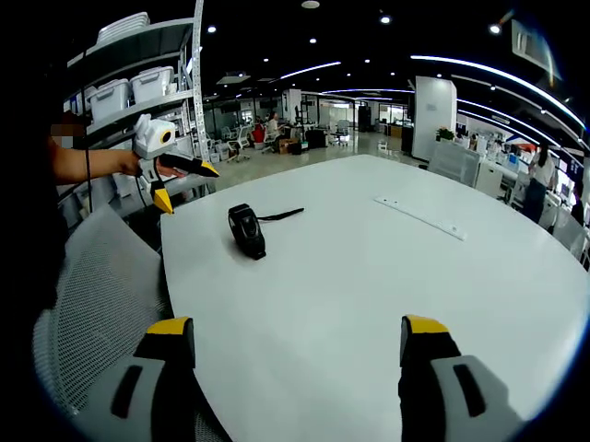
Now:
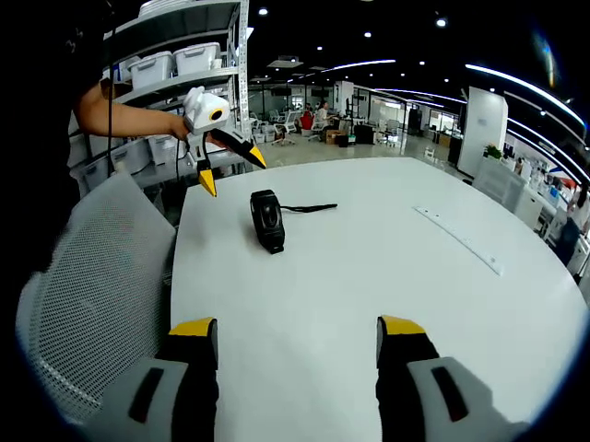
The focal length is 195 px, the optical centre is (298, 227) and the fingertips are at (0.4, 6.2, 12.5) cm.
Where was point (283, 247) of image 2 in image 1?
[265, 252]
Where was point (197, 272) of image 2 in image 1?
[192, 288]
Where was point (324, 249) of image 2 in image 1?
[301, 248]
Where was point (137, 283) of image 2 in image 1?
[138, 309]
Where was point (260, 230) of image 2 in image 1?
[242, 241]
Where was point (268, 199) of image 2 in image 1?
[245, 212]
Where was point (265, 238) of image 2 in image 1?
[248, 247]
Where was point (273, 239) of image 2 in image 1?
[255, 246]
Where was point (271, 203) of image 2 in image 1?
[249, 214]
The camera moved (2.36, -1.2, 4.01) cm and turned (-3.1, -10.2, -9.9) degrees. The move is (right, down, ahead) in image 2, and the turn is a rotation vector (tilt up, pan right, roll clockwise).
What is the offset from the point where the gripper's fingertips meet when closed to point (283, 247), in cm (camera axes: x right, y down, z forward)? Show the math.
Same point in image 1: (265, 252)
Lens distortion: small
Corrected for the turn = (265, 252) rotated by (3.1, 10.2, 9.9) degrees = (297, 238)
Shift in x = 297 - 283 = 14 px
Pixels from centre = 297 - 298 = -1 px
Depth = (focal length · move right - pixels from centre · move ahead) / shift = (195 · 2.36 - (-1) · 4.01) / 14 = (460.2 - (-4.01)) / 14 = 464.21 / 14 = 33.2 cm
Right of the camera = (x - centre x) · depth / focal length = (283 - 298) · 33.2 / 195 = -2.6 cm
Down from the camera = (y - centre y) · depth / focal length = (247 - 227) · 33.2 / 195 = 3.4 cm
Offset = (right, down, depth) - fingertips = (-2.6, 3.4, 33.2) - (0.4, 6.2, 12.5) = (-3.0, -2.8, 20.7) cm
If I closed now, would that point be between the fingertips? no
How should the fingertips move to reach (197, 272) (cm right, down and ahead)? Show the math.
Same point in image 1: (192, 288)
Lens distortion: too large to triangulate
Estimated depth ≈ 28.9 cm
Right of the camera ≈ -16.9 cm
Down from the camera ≈ 7.4 cm
Offset = (right, down, depth) - fingertips = (-16.9, 7.4, 28.9) - (0.4, 6.2, 12.5) = (-17.3, 1.2, 16.4) cm
If I closed now, would that point be between the fingertips? no
